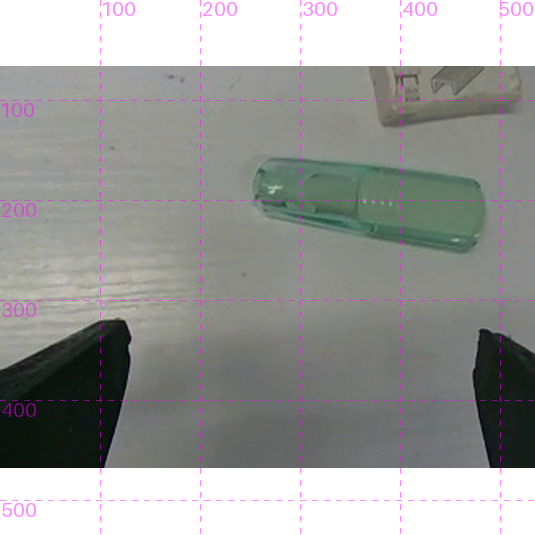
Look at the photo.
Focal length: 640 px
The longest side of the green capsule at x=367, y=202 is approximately 8 cm.
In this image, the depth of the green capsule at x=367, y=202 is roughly 23 cm.
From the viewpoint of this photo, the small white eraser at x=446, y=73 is 23 cm away.
